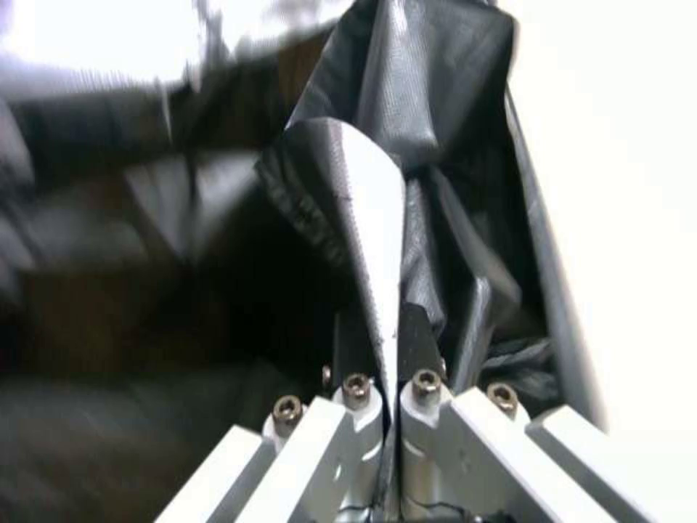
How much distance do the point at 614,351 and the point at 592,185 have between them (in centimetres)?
8.9

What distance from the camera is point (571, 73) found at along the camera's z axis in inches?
9.86

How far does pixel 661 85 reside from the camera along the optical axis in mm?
229

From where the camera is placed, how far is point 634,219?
23.7 centimetres

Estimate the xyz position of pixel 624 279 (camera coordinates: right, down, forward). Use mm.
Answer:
(189, 9, 241)

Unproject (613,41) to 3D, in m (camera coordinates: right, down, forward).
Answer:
(0.180, -0.113, 0.239)

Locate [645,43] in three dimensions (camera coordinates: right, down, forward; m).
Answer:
(0.195, -0.108, 0.231)

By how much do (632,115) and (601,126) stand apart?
18mm

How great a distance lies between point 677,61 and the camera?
0.738 ft

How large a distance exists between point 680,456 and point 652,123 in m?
0.165

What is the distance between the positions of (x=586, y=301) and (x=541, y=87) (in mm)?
121

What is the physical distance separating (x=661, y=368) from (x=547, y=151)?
0.133 m

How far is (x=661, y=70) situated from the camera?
22.9cm

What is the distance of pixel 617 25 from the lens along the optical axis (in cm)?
23.8

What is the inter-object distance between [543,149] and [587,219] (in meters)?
0.049

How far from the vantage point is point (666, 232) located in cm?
23.0

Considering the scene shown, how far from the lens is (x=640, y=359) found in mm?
239

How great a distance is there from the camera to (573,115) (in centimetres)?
25.1
